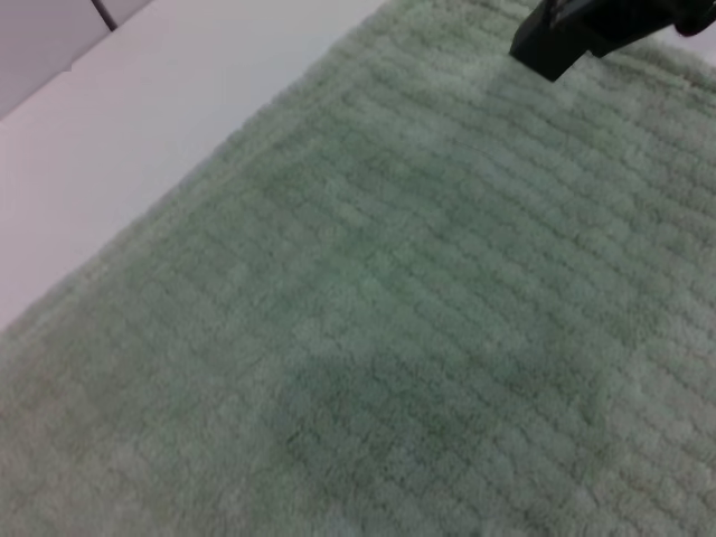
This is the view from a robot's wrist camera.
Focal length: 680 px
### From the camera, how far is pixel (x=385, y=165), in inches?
The distance from the camera to pixel (x=385, y=165) comes out to 10.6 inches.

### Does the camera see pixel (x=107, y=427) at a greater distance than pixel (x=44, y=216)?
No.

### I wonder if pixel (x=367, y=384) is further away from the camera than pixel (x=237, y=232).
No.

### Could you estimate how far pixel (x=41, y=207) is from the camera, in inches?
From where the picture was taken, pixel (x=41, y=207) is about 11.8 inches away.

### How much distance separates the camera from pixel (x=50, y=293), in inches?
Measured from the camera, pixel (x=50, y=293) is 10.7 inches away.

